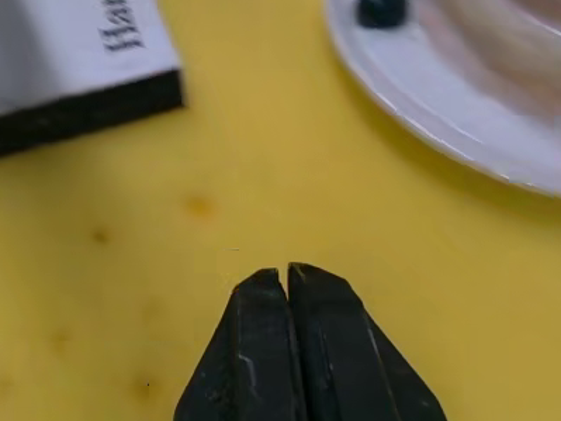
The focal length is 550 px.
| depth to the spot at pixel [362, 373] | 68 mm. |
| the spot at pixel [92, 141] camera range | 135 mm. |
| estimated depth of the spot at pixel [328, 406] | 65 mm. |
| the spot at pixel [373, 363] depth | 69 mm. |
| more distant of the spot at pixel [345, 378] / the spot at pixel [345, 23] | The spot at pixel [345, 23]. |
